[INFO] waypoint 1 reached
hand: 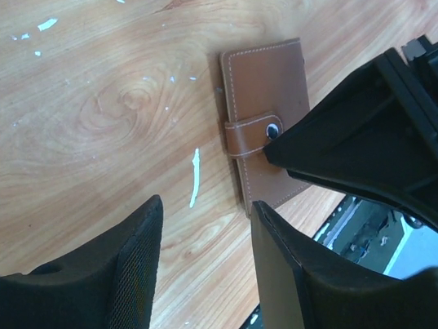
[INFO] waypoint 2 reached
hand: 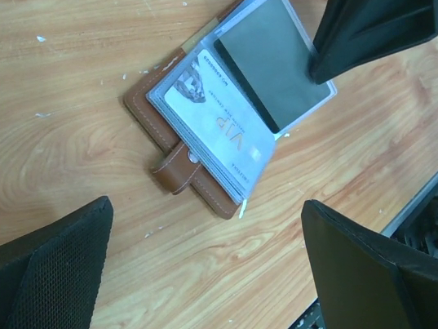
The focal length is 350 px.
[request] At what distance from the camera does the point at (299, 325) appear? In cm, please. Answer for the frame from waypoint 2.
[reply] 28.0
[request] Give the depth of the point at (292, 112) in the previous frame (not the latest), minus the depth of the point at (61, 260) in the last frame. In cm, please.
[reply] 14.3
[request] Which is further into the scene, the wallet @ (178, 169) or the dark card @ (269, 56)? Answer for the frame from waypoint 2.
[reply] dark card
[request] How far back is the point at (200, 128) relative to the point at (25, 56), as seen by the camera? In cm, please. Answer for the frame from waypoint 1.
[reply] 6.4
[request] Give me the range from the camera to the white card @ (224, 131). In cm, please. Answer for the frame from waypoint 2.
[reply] 23.3
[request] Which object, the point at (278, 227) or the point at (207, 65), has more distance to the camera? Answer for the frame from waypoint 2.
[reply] point at (278, 227)
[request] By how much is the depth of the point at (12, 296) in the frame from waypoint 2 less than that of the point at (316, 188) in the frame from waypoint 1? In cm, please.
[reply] 21.6
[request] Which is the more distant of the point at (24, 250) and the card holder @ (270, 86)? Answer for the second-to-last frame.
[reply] card holder @ (270, 86)
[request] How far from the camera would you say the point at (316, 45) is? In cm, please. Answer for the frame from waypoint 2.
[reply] 24.9
